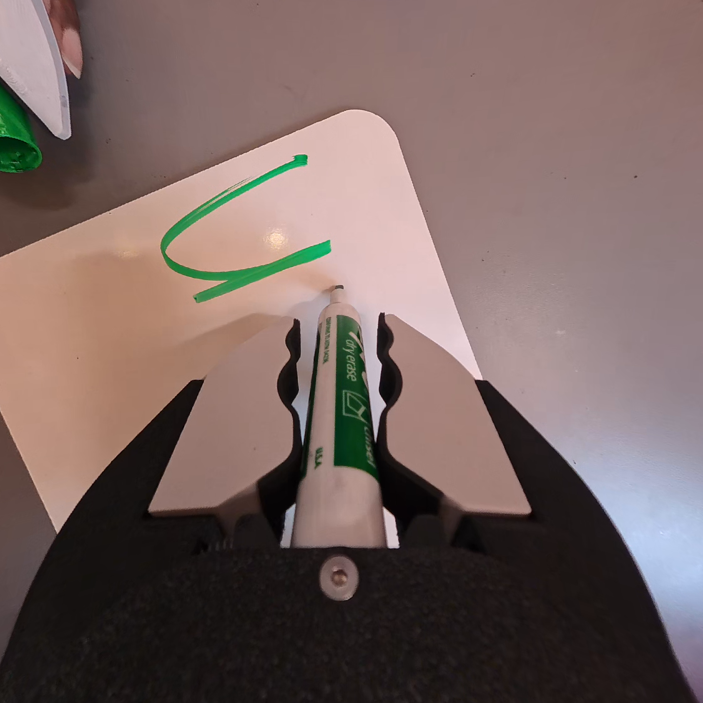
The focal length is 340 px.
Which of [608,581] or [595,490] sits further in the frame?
[595,490]

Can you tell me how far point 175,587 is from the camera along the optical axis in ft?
0.160

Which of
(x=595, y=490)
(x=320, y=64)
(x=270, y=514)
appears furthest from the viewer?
(x=595, y=490)

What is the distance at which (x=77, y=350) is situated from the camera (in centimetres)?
16.1

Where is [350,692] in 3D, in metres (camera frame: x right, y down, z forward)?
(0.000, 0.040, 0.041)

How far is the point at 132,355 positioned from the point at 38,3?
12.7cm

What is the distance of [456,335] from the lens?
6.50 inches

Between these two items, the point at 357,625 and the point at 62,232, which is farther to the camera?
the point at 62,232

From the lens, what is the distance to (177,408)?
0.083 m

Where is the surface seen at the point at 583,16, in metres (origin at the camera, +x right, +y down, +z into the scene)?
(0.104, -0.152, 0.151)

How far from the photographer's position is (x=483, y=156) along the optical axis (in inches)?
6.17

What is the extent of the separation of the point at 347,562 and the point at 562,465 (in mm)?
50

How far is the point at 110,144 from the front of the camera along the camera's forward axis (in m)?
0.152

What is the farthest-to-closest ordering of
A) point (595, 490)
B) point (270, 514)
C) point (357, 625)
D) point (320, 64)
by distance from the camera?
point (595, 490)
point (320, 64)
point (270, 514)
point (357, 625)

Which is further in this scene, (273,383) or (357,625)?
(273,383)

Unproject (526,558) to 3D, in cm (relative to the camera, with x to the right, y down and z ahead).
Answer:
(2.9, 3.4, 5.7)

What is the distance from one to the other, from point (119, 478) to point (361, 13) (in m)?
0.204

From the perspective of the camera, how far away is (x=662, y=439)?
17.3 centimetres

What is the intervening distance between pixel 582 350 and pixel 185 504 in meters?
0.180

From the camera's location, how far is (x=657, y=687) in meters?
0.046

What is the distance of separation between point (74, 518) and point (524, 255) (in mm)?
184

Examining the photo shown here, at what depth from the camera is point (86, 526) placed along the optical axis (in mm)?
59

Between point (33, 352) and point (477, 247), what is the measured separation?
0.224m
